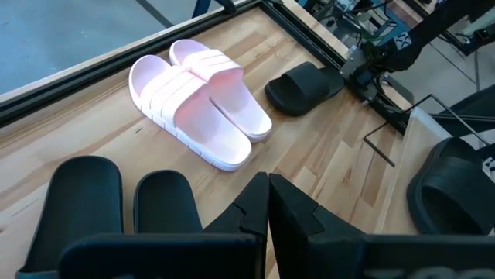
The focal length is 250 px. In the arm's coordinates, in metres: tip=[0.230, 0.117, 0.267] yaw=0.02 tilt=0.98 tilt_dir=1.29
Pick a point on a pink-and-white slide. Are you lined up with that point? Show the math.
Pink-and-white slide: pixel (168, 92)
Spot straight below the gripper: (172, 263)
Offset right in the picture ~ -0.050 m
Offset up in the picture ~ 0.232 m
Picture right, in the arm's axes = (cos(yaw), sin(yaw)) = (cos(0.02), sin(0.02)) = (1.000, 0.020)
Picture up, in the arm's axes = (-sin(yaw), cos(yaw)) = (-0.020, 1.000)
Move = offset right * picture right + offset up * picture up = -0.050 * (1.000, 0.020) + 0.232 * (-0.020, 1.000) = (-0.055, 0.231) m
Goal = tip + move = (0.230, 0.117) + (-0.055, 0.231) = (0.175, 0.348) m
Length of the move = sqrt((-0.055)**2 + 0.231**2) = 0.237 m
Lined up (within 0.02 m)? 0.237 >= 0.02, so no
